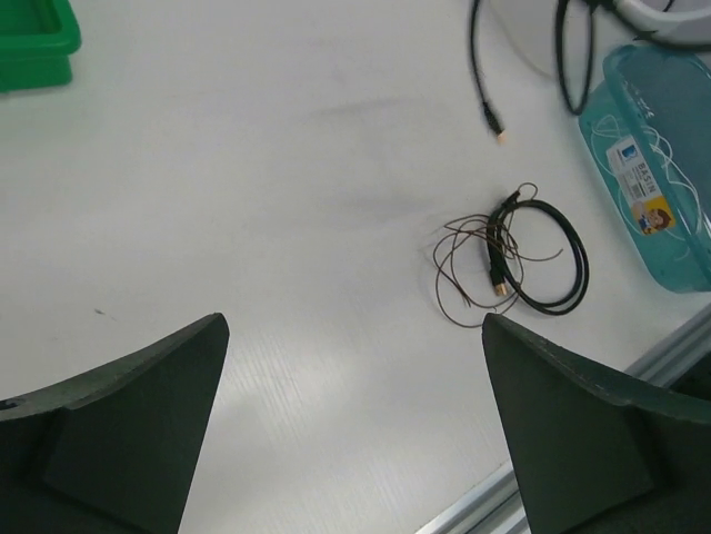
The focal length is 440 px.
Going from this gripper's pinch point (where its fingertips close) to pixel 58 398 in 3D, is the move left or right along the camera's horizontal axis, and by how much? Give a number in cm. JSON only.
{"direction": "left", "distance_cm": 5.0}

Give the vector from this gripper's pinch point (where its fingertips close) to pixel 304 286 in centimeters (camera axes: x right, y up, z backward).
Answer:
(-3.4, 0.9, -24.9)

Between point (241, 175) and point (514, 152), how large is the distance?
352 mm

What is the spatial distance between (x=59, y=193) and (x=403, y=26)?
0.446 m

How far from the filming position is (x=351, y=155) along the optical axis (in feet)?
1.507

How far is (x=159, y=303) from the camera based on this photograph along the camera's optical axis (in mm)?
352

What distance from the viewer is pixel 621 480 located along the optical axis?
7.0 cm

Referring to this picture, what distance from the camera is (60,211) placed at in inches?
13.66

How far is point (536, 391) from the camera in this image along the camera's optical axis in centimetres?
10.4

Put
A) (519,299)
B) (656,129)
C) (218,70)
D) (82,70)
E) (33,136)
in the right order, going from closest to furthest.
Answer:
1. (33,136)
2. (82,70)
3. (218,70)
4. (519,299)
5. (656,129)

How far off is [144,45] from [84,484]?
45.3 cm

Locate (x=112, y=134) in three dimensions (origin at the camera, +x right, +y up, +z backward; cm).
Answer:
(-20.1, 12.6, -38.0)

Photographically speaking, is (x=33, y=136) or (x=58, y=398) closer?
(x=58, y=398)

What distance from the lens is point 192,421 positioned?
0.120 metres

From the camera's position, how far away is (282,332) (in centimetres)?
37.9

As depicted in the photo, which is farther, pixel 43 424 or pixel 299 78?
pixel 299 78

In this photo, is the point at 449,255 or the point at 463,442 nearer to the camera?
the point at 463,442

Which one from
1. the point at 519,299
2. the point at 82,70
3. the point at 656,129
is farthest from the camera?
the point at 656,129

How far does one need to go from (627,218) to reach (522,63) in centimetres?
26.4

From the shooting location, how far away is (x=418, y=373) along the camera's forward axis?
1.356 feet

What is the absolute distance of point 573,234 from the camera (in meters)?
0.536

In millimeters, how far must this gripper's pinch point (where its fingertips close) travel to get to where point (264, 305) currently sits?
241

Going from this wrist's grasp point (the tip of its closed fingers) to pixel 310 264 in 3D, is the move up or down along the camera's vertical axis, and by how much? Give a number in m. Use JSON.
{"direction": "up", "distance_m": 0.029}

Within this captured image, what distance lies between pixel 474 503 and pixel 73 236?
16.43 inches

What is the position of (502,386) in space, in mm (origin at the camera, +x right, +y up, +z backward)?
(48, -33, -128)

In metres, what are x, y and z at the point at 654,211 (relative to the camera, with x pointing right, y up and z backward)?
(0.398, 0.084, -0.535)

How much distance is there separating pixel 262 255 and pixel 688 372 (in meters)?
0.564
